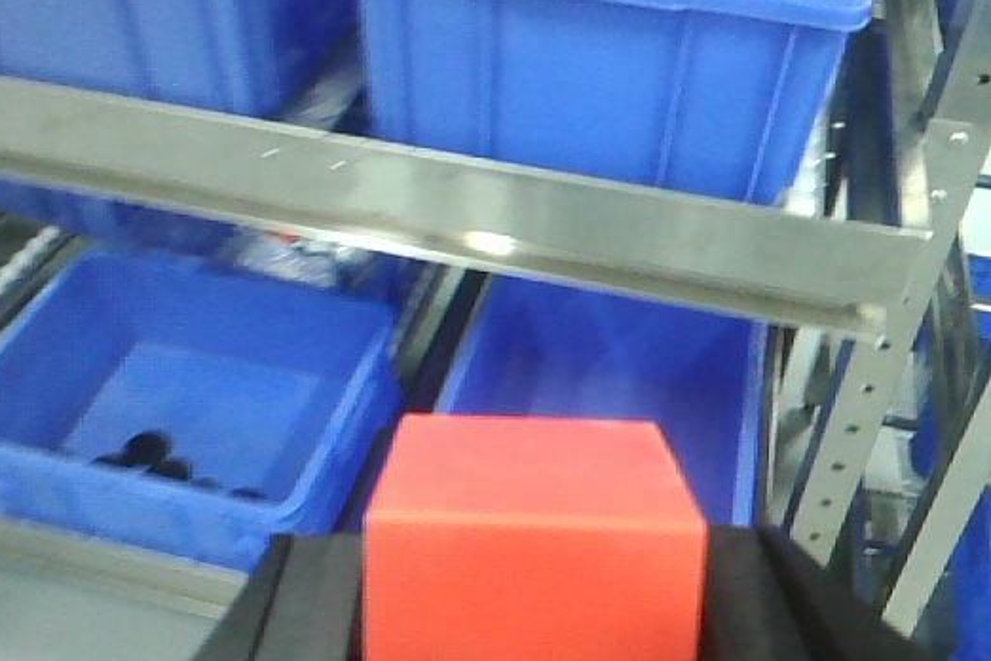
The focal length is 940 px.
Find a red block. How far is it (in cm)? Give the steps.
Location: (536, 544)
Edge pixels: (364, 613), (698, 621)
Span in the image = √((698 - 364)² + (621 - 613)²) = 334 px
Actual span ≈ 3.4 cm
Distance = focal length · actual span / span in the image = 940 · 3.4 / 334 = 9.6 cm
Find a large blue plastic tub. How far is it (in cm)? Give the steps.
Location: (659, 50)
Edge pixels: (367, 59), (838, 59)
Span in the image = 838 - 367 = 471 px
Actual span ≈ 33.3 cm
Distance = focal length · actual span / span in the image = 940 · 33.3 / 471 = 66.5 cm
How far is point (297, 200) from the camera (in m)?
0.755
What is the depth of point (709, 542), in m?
0.113
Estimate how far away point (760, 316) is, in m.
0.730
